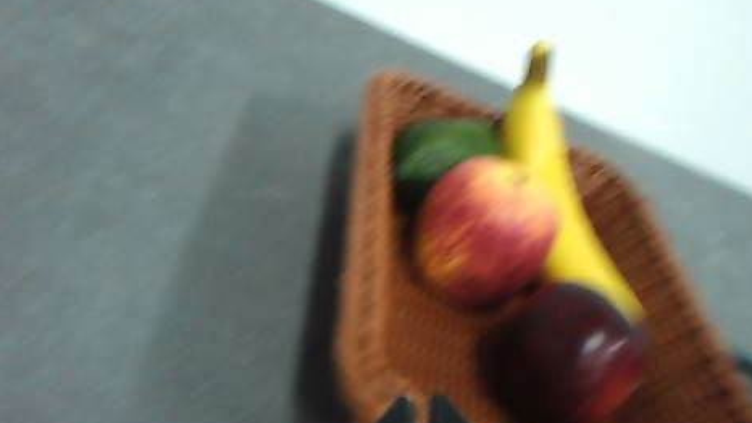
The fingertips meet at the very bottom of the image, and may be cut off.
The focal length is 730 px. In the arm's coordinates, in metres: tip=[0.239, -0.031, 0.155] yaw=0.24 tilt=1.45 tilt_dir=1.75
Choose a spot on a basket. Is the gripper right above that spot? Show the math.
Basket: pixel (380, 339)
Where the gripper would land: below the picture
Gap right in the picture ≈ 0.011 m
Gap up in the picture ≈ 0.102 m
Picture right, in the arm's axes = (cos(yaw), sin(yaw)) = (cos(0.24), sin(0.24)) = (0.971, 0.238)
Picture up, in the arm's axes = (-sin(yaw), cos(yaw)) = (-0.238, 0.971)
Move = gap right × picture right + gap up × picture up = 0.011 × (0.971, 0.238) + 0.102 × (-0.238, 0.971) = (-0.014, 0.102) m
New position = tip + move = (0.239, -0.031) + (-0.014, 0.102) = (0.225, 0.071) m
Distance to move = √((-0.014)² + 0.102²) = 0.103 m
Lined up (within 0.02 m)? 0.103 ≥ 0.02, so no
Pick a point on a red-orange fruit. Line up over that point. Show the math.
Red-orange fruit: pixel (483, 230)
Where the gripper would land: below the picture
Gap right in the picture ≈ 0.055 m
Gap up in the picture ≈ 0.208 m
Picture right, in the arm's axes = (cos(yaw), sin(yaw)) = (cos(0.24), sin(0.24)) = (0.971, 0.238)
Picture up, in the arm's axes = (-sin(yaw), cos(yaw)) = (-0.238, 0.971)
Move = gap right × picture right + gap up × picture up = 0.055 × (0.971, 0.238) + 0.208 × (-0.238, 0.971) = (0.004, 0.215) m
New position = tip + move = (0.239, -0.031) + (0.004, 0.215) = (0.243, 0.184) m
Distance to move = √(0.004² + 0.215²) = 0.215 m
Already lined up (within 0.02 m)? 0.215 ≥ 0.02, so no
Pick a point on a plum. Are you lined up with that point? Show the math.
Plum: pixel (572, 359)
Where the gripper would land: below the picture
Gap right in the picture ≈ 0.095 m
Gap up in the picture ≈ 0.146 m
Picture right, in the arm's axes = (cos(yaw), sin(yaw)) = (cos(0.24), sin(0.24)) = (0.971, 0.238)
Picture up, in the arm's axes = (-sin(yaw), cos(yaw)) = (-0.238, 0.971)
Move = gap right × picture right + gap up × picture up = 0.095 × (0.971, 0.238) + 0.146 × (-0.238, 0.971) = (0.057, 0.164) m
New position = tip + move = (0.239, -0.031) + (0.057, 0.164) = (0.296, 0.133) m
Distance to move = √(0.057² + 0.164²) = 0.174 m
Lined up (within 0.02 m)? 0.174 ≥ 0.02, so no
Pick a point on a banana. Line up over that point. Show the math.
Banana: pixel (559, 176)
Where the gripper would land: below the picture
Gap right in the picture ≈ 0.106 m
Gap up in the picture ≈ 0.297 m
Picture right, in the arm's axes = (cos(yaw), sin(yaw)) = (cos(0.24), sin(0.24)) = (0.971, 0.238)
Picture up, in the arm's axes = (-sin(yaw), cos(yaw)) = (-0.238, 0.971)
Move = gap right × picture right + gap up × picture up = 0.106 × (0.971, 0.238) + 0.297 × (-0.238, 0.971) = (0.032, 0.314) m
New position = tip + move = (0.239, -0.031) + (0.032, 0.314) = (0.271, 0.283) m
Distance to move = √(0.032² + 0.314²) = 0.316 m
Already lined up (within 0.02 m)? 0.316 ≥ 0.02, so no
